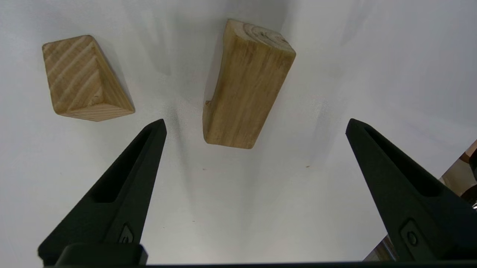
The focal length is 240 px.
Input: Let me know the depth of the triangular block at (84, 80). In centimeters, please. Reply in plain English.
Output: The triangular block at (84, 80) has a depth from the camera of 11.6 cm.
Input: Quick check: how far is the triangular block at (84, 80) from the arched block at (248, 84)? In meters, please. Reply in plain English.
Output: The vector from the triangular block at (84, 80) to the arched block at (248, 84) has a length of 0.080 m.
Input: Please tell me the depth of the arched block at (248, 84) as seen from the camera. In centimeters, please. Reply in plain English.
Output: The estimated depth of the arched block at (248, 84) from the camera is 11.4 cm.
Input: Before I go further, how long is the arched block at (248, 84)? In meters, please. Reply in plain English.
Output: Measured end to end, the arched block at (248, 84) is approximately 0.066 m.
